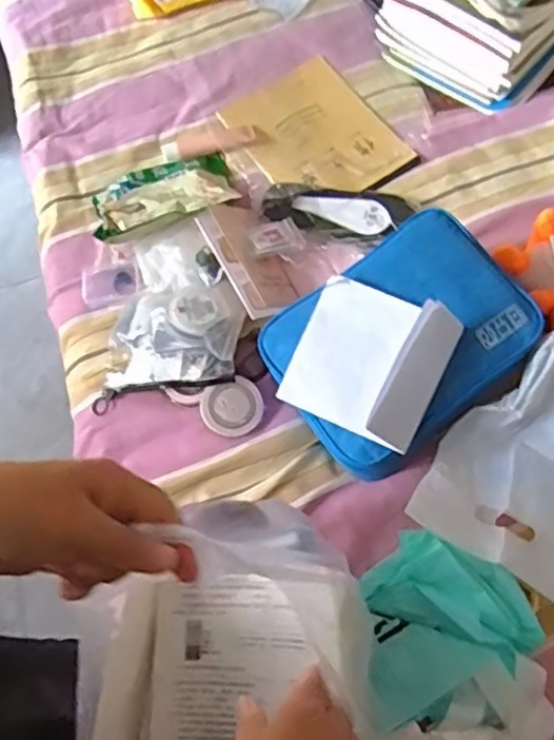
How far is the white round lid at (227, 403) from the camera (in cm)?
76.9
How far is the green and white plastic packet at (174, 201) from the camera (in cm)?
86.7
